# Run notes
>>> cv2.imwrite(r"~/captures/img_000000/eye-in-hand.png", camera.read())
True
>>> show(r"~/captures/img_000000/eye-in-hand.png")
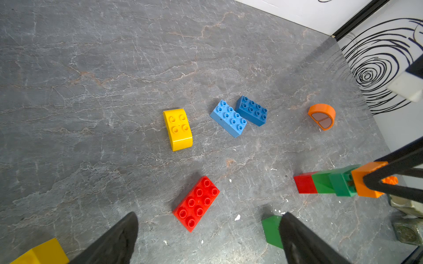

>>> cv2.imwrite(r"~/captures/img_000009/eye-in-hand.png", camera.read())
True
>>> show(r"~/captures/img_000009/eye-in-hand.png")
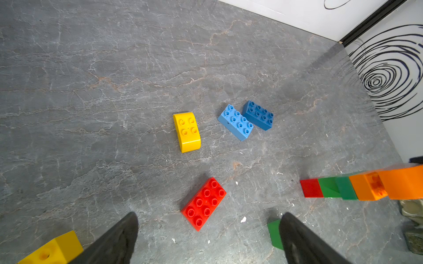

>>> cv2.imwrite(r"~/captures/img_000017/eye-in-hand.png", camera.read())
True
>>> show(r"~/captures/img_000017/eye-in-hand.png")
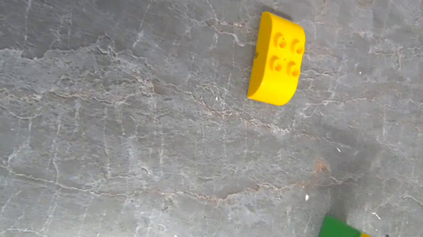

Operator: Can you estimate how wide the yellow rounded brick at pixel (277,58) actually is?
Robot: Side to side, the width of the yellow rounded brick at pixel (277,58) is about 0.037 m.
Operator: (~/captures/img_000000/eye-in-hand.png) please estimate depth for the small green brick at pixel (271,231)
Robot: The small green brick at pixel (271,231) appears at a camera distance of 0.229 m.
